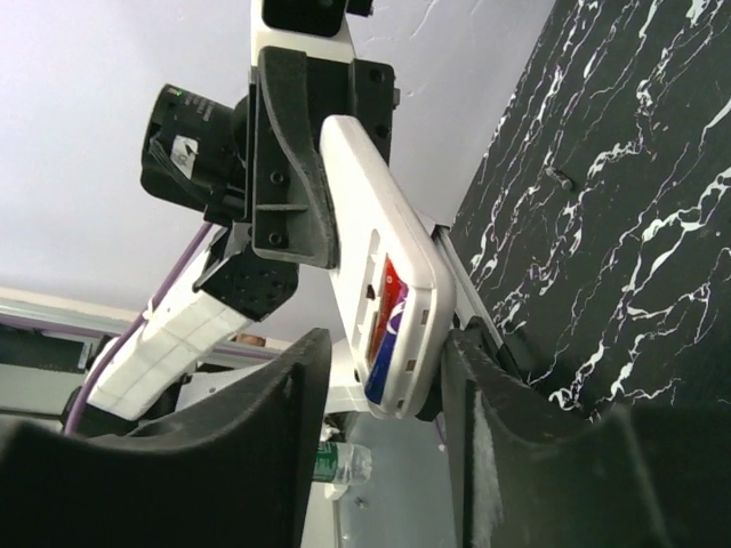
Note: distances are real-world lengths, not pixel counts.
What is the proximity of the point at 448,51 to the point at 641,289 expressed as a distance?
423mm

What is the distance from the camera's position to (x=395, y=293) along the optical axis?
0.133m

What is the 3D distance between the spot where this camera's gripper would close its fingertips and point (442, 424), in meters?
0.504

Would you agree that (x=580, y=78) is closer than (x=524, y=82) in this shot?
Yes

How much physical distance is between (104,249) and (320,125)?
608 millimetres

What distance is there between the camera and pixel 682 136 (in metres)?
0.360

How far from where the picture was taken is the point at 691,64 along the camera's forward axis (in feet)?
1.203

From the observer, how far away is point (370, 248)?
0.154 m

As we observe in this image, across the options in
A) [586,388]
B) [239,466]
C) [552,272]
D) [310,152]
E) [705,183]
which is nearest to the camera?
[239,466]

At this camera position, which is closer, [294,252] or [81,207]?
[294,252]

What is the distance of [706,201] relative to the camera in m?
0.325

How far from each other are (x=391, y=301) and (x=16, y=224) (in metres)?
0.758

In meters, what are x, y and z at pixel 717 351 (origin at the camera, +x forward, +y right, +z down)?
(0.291, 0.222, 0.049)

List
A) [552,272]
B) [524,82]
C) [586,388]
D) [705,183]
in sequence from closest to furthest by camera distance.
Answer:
[705,183]
[586,388]
[552,272]
[524,82]

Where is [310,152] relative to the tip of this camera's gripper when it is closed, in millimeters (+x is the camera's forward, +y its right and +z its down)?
(68, -29, -72)

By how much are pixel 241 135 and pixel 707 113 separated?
0.330m

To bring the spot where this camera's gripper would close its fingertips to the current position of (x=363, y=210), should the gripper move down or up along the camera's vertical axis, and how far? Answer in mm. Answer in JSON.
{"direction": "up", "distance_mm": 40}

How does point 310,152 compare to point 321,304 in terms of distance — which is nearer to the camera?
point 310,152

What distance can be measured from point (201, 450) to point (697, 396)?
0.339 metres

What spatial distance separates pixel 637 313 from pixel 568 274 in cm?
9.7

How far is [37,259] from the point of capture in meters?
0.745

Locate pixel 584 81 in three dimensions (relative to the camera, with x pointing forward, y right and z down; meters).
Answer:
(0.502, 0.230, -0.203)

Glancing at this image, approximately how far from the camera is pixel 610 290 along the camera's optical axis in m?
0.394

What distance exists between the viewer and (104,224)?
0.726 metres

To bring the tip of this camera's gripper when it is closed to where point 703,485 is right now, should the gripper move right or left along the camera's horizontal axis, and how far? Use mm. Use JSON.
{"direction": "right", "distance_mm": 16}

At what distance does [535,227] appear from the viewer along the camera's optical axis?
52.4 cm

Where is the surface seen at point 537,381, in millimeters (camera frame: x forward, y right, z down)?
(459, 164, 103)
